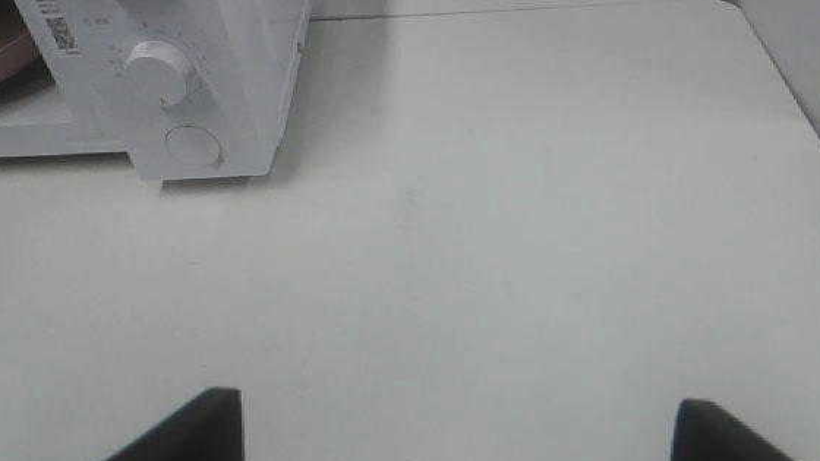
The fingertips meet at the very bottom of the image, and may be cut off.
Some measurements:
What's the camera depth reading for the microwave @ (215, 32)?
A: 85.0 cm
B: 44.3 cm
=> B
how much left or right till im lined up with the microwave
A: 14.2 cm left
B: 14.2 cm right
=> A
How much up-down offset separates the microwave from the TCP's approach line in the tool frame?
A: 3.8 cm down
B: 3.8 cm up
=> B
